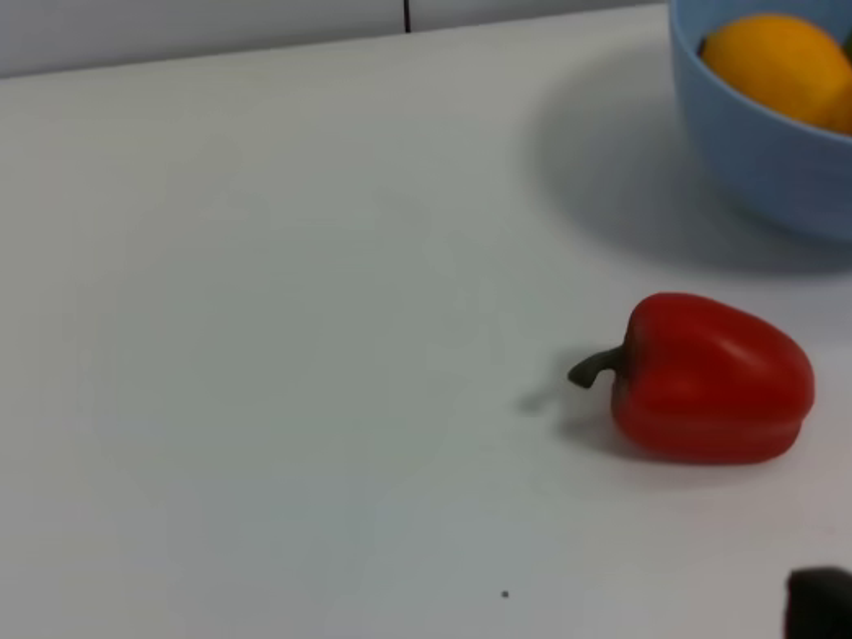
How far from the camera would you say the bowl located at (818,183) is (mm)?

463 mm or so.

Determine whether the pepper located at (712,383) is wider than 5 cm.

Yep.

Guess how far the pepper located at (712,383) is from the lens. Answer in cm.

42 cm from the camera.

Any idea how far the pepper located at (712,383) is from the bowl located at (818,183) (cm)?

Close to 12 cm.

